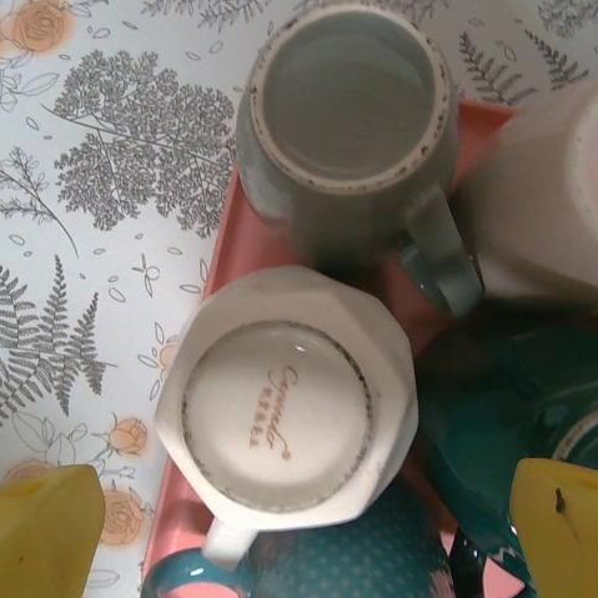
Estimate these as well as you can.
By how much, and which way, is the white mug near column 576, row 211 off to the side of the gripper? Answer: Right: 0.069 m
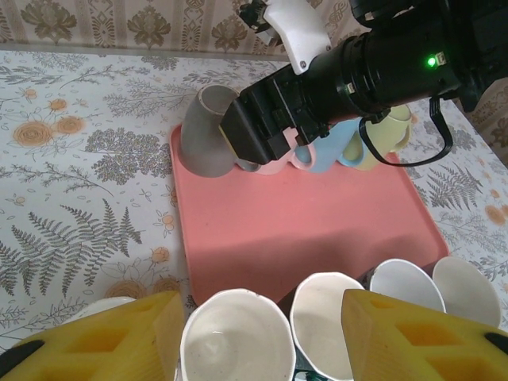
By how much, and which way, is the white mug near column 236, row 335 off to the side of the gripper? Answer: Left: 0.021 m
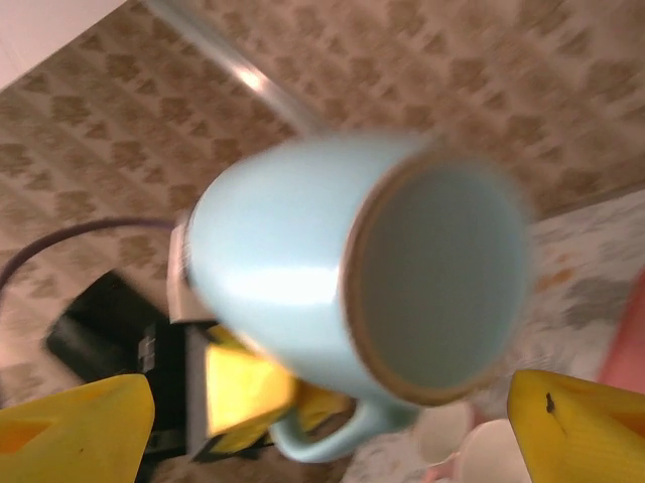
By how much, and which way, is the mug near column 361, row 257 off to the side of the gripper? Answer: Right: 0.006 m
